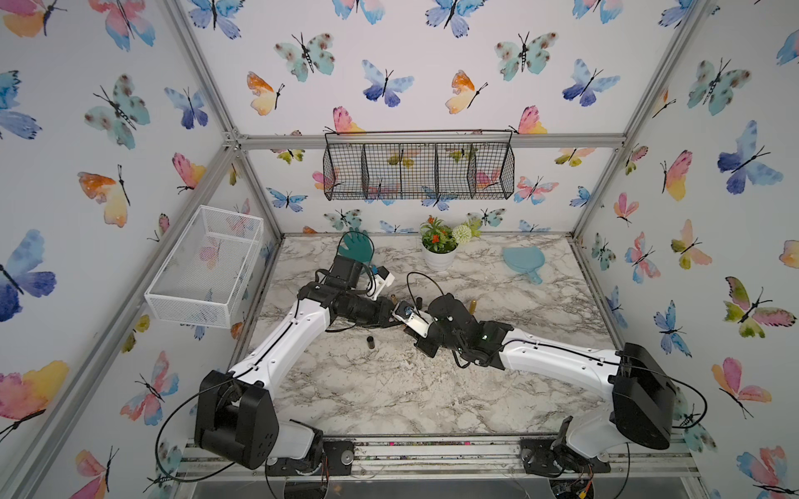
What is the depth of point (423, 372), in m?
0.89
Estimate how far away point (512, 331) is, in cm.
57.7
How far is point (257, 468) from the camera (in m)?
0.43
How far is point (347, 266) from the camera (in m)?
0.66
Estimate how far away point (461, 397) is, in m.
0.85
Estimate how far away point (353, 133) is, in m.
0.95
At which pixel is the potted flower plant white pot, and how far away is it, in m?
(440, 242), 1.005 m
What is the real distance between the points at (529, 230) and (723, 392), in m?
0.75
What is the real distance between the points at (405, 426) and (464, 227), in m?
0.60
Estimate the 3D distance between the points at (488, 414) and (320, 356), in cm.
49.5
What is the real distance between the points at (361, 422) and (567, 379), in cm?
54.1
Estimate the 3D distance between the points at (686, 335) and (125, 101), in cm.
135.6
